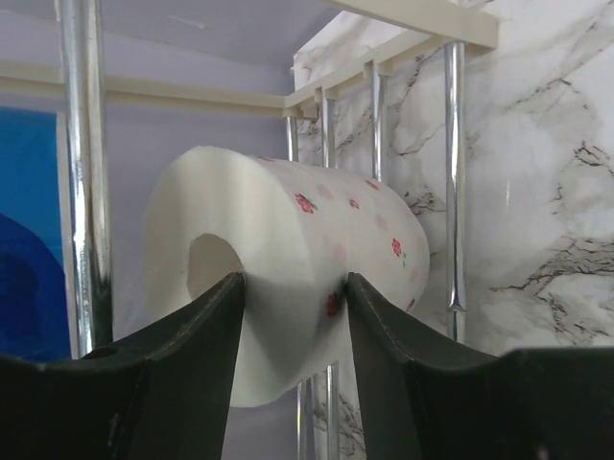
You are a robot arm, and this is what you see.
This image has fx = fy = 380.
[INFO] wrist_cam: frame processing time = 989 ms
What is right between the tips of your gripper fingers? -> The white roll with red prints is between my fingertips.
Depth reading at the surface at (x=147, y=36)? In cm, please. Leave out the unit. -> 33.7
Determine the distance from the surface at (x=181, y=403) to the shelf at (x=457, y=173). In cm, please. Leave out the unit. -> 18.2
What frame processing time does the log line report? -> The log line reports a frame processing time of 989 ms.
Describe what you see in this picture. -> Two dark gripper fingers are at a white paper roll with small red prints, which sits among the metal bars of a rack beside a marble-patterned surface.
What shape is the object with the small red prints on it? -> A cylinder with a hollow centre
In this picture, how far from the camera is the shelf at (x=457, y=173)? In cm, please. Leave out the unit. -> 20.7
